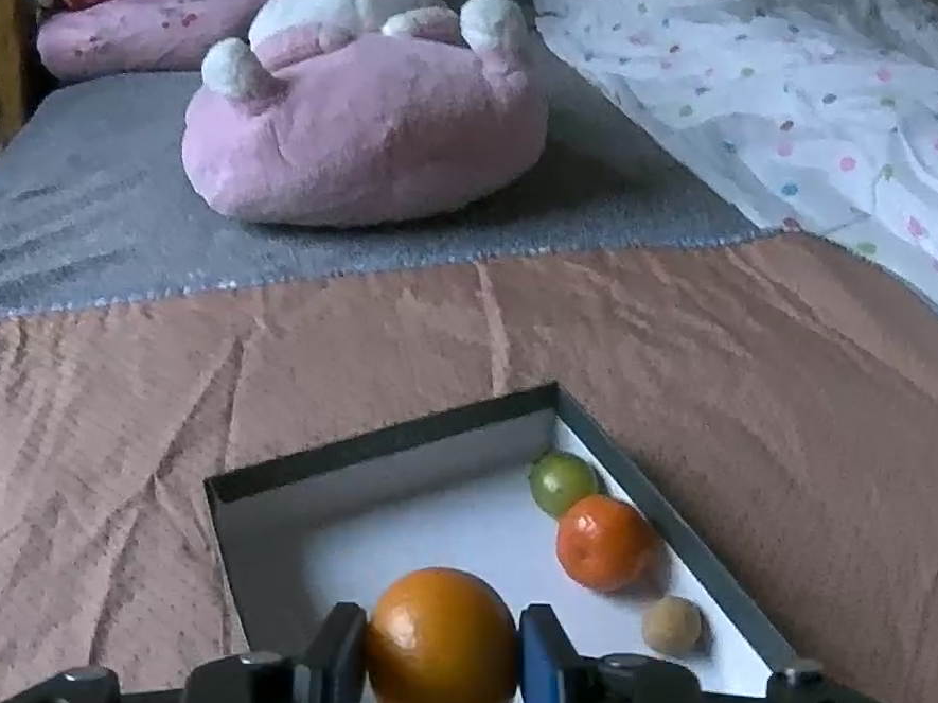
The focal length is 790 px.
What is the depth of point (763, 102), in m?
0.793
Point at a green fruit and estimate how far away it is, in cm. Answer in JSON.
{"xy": [563, 481], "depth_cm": 36.5}
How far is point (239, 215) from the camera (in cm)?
60.3
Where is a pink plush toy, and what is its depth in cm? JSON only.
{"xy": [367, 124], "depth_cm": 55.0}
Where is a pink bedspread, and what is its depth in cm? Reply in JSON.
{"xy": [22, 463], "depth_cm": 39.7}
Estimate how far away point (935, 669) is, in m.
0.304
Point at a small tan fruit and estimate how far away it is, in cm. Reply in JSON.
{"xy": [671, 625], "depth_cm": 30.8}
